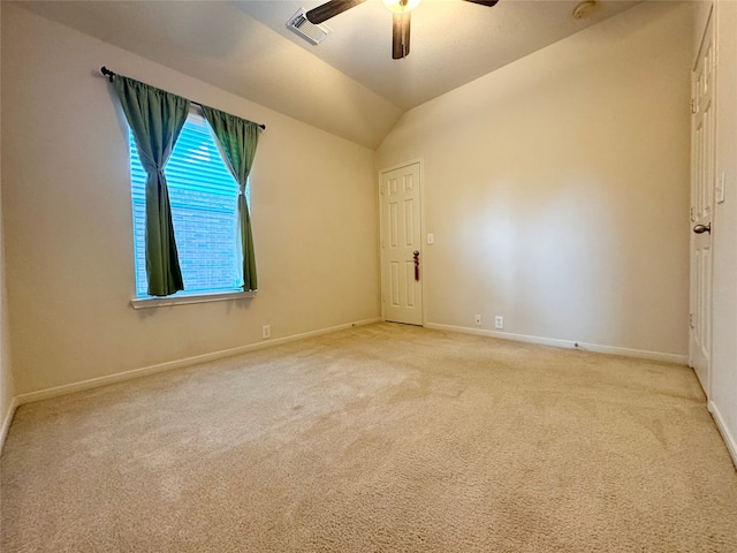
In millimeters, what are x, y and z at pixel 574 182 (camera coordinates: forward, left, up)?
(2754, -1848, 844)

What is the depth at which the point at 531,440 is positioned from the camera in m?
1.40

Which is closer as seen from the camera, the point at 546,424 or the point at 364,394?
the point at 546,424

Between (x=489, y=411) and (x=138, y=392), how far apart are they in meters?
2.28

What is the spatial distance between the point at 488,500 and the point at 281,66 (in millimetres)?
3486

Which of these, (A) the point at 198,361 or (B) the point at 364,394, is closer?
(B) the point at 364,394

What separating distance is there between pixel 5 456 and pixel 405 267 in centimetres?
363

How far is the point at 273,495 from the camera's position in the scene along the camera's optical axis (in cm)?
110

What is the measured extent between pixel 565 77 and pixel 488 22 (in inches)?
34.3

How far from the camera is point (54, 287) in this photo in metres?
2.07

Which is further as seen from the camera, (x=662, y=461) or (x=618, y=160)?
(x=618, y=160)

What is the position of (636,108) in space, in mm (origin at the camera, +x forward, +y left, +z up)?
(2449, -2141, 1340)

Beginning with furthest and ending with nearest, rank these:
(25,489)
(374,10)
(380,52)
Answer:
(380,52) → (374,10) → (25,489)

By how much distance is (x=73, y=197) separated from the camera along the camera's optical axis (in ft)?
6.98

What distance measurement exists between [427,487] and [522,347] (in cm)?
220

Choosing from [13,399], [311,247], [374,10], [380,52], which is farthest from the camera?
[311,247]

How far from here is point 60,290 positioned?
2.09 m

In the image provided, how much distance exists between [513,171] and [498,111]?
663 mm

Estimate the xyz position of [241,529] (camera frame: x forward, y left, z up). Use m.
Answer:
(0.96, 0.40, -0.79)

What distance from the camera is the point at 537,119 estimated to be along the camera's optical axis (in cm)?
295

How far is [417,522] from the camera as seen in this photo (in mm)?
970

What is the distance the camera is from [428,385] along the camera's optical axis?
208cm

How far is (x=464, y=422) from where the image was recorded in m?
1.58
